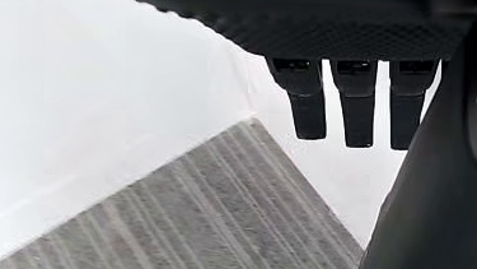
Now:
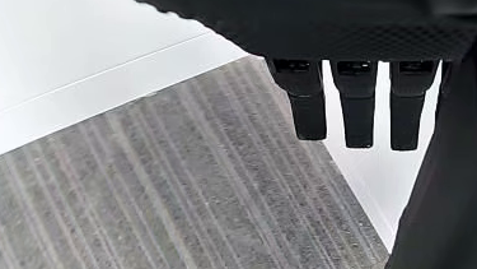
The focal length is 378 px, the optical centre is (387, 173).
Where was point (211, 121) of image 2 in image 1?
[207, 192]
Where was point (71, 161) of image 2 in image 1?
[71, 254]
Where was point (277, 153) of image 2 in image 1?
[274, 212]
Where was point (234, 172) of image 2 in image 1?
[233, 240]
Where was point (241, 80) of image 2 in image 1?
[232, 148]
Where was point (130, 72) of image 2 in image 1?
[120, 157]
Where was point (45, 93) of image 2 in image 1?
[38, 191]
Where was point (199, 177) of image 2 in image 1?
[198, 251]
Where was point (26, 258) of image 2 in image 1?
out of view
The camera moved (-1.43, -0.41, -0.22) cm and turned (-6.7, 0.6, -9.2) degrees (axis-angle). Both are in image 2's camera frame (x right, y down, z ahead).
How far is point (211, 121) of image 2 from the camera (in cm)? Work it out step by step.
In image 1: (207, 192)
Lens distortion: small
Without the rotation = (207, 192) rotated by (6.7, -0.6, 9.2) degrees = (204, 118)
Shift in x = 204 − 211 = -7 px, too small to triangulate
Estimated depth ≈ 64.7 cm
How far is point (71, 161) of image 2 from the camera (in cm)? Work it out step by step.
In image 1: (71, 254)
Lens distortion: small
Without the rotation = (71, 254) rotated by (6.7, -0.6, 9.2) degrees = (62, 158)
Shift in x = 62 − 71 = -9 px, too small to triangulate
Estimated depth ≈ 59.2 cm
